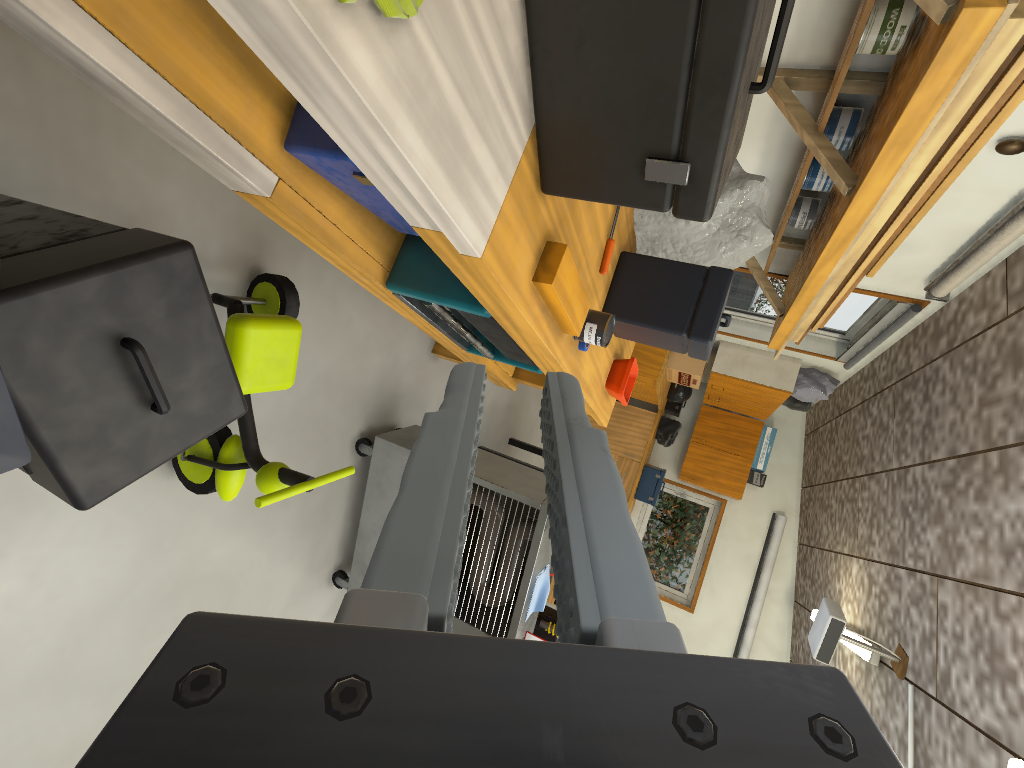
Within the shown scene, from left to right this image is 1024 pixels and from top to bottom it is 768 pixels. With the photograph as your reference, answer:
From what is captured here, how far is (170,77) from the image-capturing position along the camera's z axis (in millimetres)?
735

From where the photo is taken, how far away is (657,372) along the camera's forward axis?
4.513 m

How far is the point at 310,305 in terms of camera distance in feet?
5.596

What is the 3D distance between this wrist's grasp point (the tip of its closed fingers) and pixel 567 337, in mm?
1134

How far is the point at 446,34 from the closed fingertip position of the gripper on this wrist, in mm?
549

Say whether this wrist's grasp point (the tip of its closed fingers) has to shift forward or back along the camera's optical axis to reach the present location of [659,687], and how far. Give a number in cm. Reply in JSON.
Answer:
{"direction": "back", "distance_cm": 11.2}

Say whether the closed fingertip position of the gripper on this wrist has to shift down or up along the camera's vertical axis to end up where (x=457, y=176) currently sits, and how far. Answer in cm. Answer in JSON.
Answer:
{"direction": "up", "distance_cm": 27.4}

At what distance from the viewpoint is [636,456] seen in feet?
18.096

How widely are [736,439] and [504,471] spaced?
429.5 cm

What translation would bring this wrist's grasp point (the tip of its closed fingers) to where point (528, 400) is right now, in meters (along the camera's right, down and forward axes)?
(0.137, 0.136, 3.905)

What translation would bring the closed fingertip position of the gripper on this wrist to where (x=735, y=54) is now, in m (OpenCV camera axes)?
(0.271, -0.402, 0.425)

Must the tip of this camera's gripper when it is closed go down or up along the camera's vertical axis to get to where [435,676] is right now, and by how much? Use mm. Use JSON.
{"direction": "down", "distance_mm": 30}

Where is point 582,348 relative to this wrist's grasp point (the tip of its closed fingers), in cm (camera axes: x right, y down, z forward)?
(20.2, -10.4, 123.6)

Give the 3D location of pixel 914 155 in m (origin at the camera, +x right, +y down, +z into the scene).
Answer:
(1.123, -0.638, 1.363)

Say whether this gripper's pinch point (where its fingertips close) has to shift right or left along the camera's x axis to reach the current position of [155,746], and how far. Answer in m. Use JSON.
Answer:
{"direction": "left", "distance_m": 0.034}

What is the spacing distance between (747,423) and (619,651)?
19.823 feet

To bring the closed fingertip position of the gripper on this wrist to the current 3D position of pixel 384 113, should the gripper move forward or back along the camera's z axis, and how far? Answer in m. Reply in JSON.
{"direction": "forward", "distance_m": 0.328}

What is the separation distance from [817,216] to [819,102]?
2.450 feet

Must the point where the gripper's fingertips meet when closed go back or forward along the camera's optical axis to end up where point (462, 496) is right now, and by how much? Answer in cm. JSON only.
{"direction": "back", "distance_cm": 6.9}

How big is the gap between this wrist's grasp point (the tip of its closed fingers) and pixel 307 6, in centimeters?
41.2
